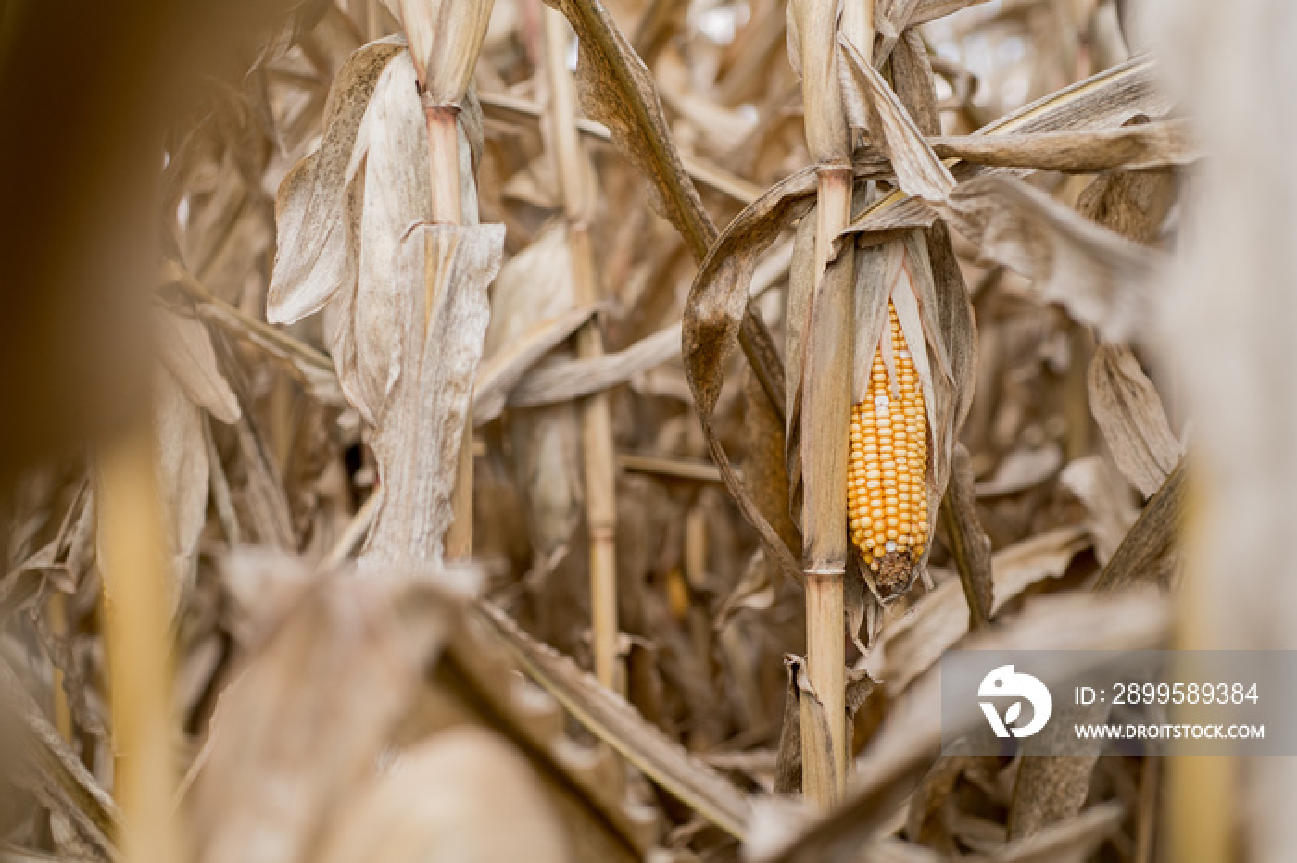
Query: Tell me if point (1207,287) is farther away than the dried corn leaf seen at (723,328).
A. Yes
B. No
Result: B. No
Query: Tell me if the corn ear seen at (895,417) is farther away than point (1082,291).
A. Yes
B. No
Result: A. Yes
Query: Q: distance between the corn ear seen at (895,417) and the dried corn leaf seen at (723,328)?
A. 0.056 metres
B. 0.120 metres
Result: B. 0.120 metres
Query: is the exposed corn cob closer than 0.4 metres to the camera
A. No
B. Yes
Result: A. No
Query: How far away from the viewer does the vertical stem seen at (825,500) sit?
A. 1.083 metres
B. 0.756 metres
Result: B. 0.756 metres
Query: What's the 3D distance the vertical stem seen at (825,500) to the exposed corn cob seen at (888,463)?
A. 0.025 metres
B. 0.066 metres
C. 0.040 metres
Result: C. 0.040 metres
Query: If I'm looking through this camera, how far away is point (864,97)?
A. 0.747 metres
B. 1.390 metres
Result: A. 0.747 metres
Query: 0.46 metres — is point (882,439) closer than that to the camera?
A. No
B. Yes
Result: A. No
